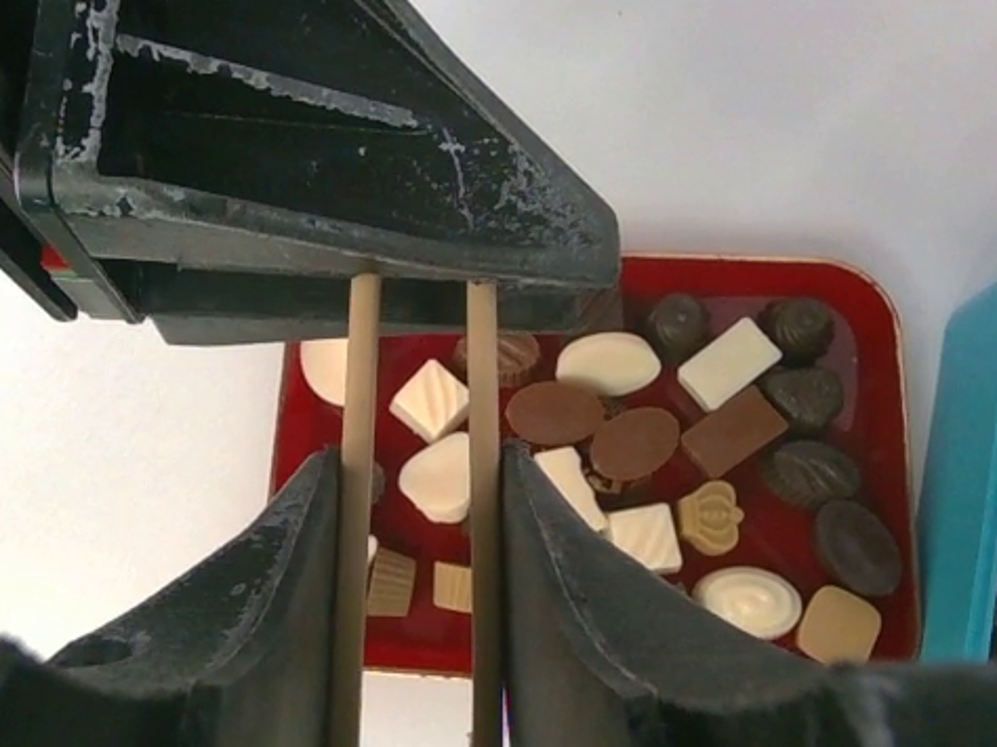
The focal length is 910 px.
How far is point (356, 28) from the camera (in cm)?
14.5
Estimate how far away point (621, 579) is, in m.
0.093
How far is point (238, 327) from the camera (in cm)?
17.0
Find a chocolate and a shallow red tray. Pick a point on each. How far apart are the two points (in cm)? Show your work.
Chocolate: pixel (852, 541), depth: about 33.2 cm
Shallow red tray: pixel (419, 642), depth: about 34.0 cm
Difference in the image plane: about 16.4 cm
Depth difference = 34.0 - 33.2 = 0.8 cm
Straight-line distance = sqrt(difference in the image plane^2 + depth difference^2) = sqrt(16.4^2 + 0.8^2) = 16.4 cm
